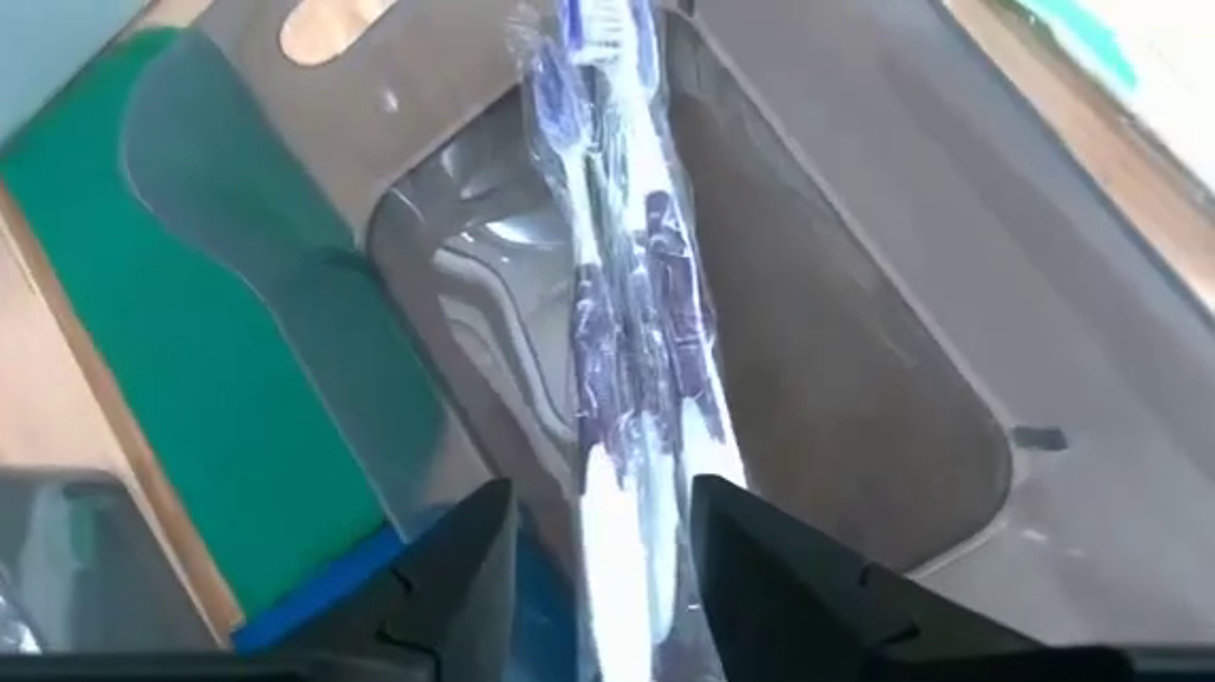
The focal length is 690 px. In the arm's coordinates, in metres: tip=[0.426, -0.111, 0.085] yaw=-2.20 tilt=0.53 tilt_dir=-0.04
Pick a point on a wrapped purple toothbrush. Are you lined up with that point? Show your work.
Wrapped purple toothbrush: at (614, 404)
Going straight down, the gripper lands at: (666, 479)
Error right in the picture ≈ -0.012 m
Error up in the picture ≈ 0.018 m
Picture right, in the arm's axes = (cos(yaw), sin(yaw)) = (cos(-2.20), sin(-2.20)) = (-0.589, -0.808)
Picture up, in the arm's axes = (-sin(yaw), cos(yaw)) = (0.808, -0.589)
Move = error right * picture right + error up * picture up = -0.012 * (-0.589, -0.808) + 0.018 * (0.808, -0.589) = (0.022, -0.001) m
Goal = tip + move = (0.426, -0.111) + (0.022, -0.001) = (0.448, -0.112) m
Length of the move = sqrt(0.022^2 + (-0.001)^2) = 0.022 m
Lined up (within 0.02 m)? 0.022 >= 0.02, so no
